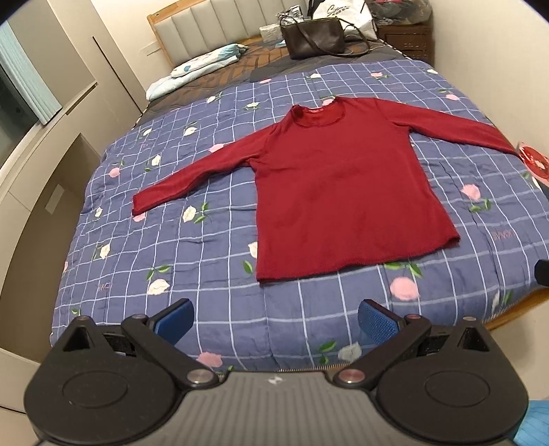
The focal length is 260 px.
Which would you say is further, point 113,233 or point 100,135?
point 100,135

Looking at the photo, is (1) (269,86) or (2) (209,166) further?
(1) (269,86)

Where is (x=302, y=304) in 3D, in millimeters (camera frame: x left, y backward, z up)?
(-47, -417, -137)

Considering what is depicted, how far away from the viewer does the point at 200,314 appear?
457mm

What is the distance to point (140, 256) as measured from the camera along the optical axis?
0.590m

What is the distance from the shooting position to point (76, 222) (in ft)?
5.371

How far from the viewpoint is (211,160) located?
2.328ft

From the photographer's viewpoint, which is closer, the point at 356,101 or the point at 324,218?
the point at 324,218

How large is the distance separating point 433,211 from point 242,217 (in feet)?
1.302

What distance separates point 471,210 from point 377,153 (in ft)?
0.830

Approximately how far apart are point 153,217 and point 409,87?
0.904 metres

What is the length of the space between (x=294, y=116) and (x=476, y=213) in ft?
1.787

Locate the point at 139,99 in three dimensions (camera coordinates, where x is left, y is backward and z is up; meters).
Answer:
(1.244, -1.965, 1.165)

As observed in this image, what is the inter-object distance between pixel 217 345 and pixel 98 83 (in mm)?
2057

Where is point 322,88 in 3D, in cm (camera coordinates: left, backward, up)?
(-16.3, -80.0, 47.0)

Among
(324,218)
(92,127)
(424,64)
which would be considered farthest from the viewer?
(92,127)

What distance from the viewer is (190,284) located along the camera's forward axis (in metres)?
0.504

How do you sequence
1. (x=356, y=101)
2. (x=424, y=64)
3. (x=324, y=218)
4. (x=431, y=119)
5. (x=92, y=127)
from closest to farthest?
1. (x=324, y=218)
2. (x=431, y=119)
3. (x=356, y=101)
4. (x=424, y=64)
5. (x=92, y=127)

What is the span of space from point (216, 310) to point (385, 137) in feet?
1.805

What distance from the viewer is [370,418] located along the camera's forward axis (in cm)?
4.1

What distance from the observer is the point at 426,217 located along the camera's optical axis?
42.2 cm

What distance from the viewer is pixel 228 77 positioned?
3.971 feet

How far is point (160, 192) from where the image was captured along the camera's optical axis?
2.334 ft
